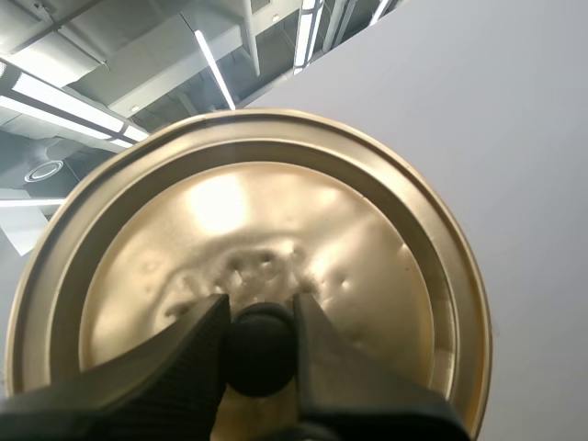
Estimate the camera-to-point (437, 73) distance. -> 39.7 centimeters
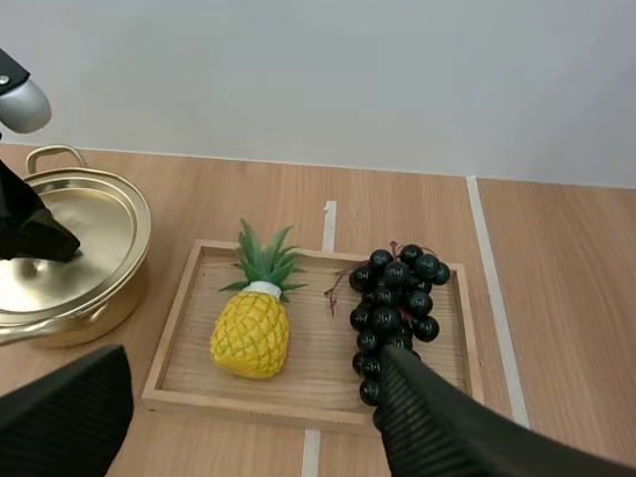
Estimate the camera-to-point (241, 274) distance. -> 43.6 centimeters
